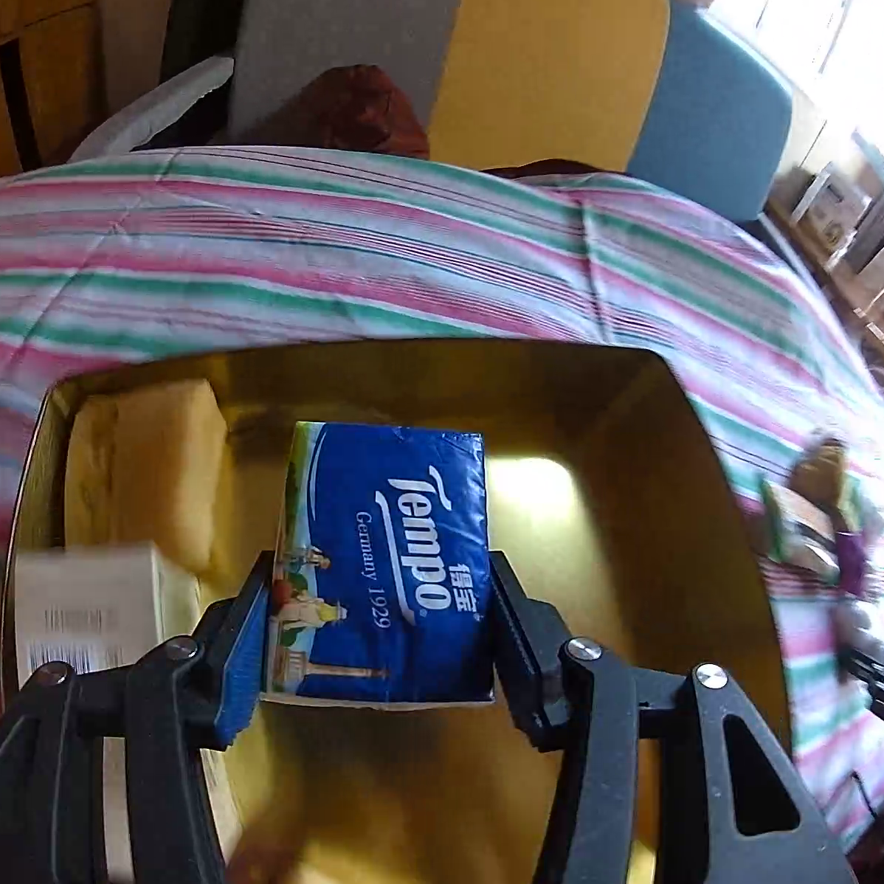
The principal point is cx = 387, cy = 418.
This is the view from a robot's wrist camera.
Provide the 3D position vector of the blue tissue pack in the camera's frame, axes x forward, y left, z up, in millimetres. (100, 0, -31)
